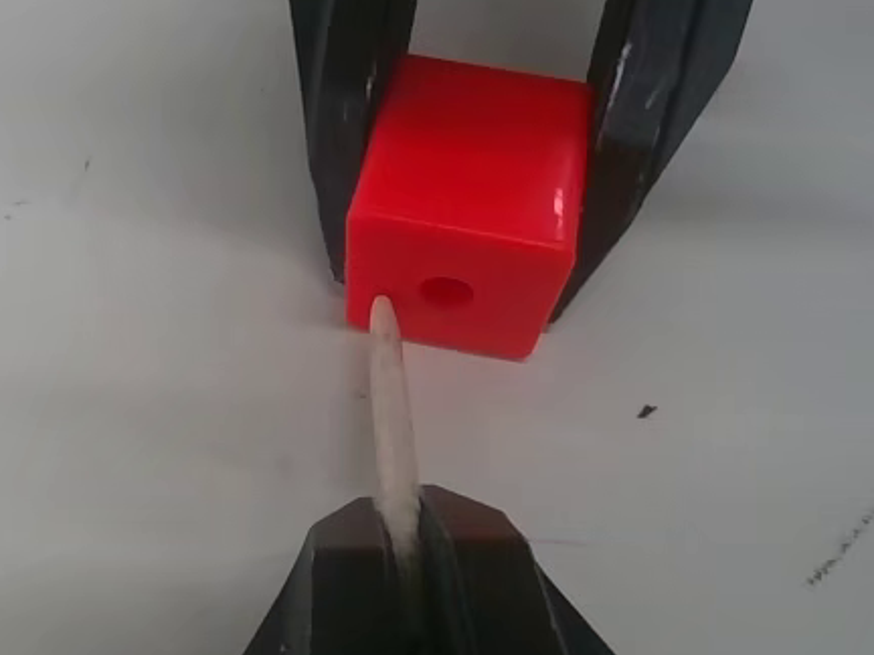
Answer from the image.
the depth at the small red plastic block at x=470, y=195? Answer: 10.2 cm
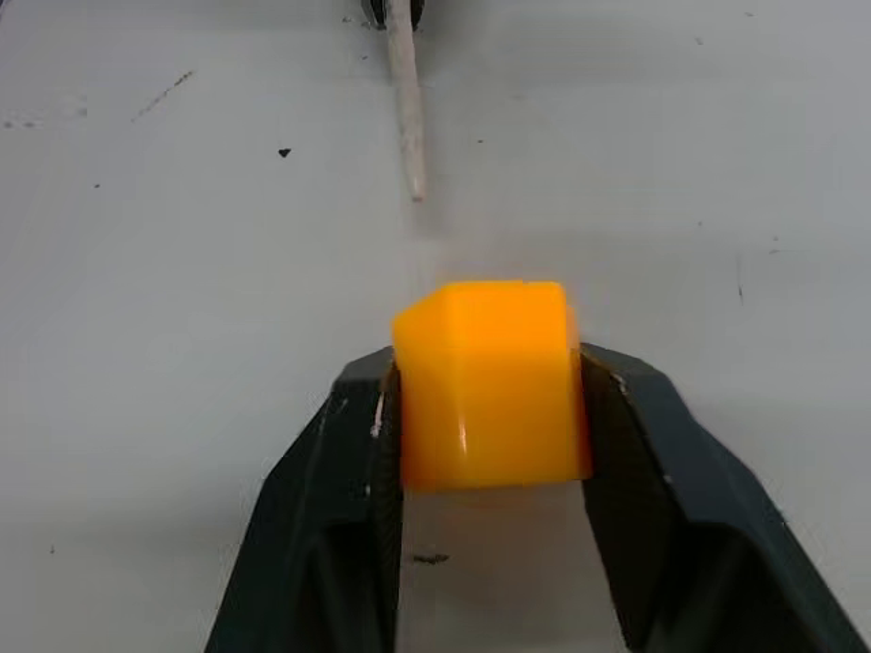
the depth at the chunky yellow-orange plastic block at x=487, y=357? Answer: 7.8 cm
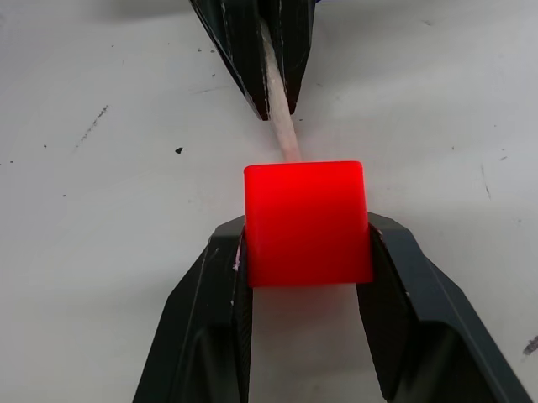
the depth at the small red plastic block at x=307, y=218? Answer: 7.8 cm
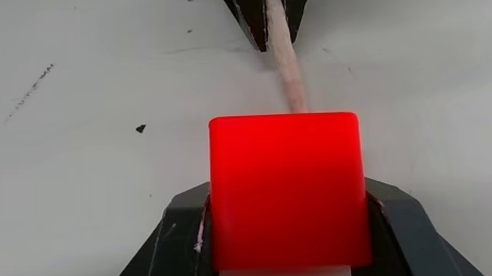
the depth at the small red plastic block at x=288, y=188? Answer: 7.8 cm
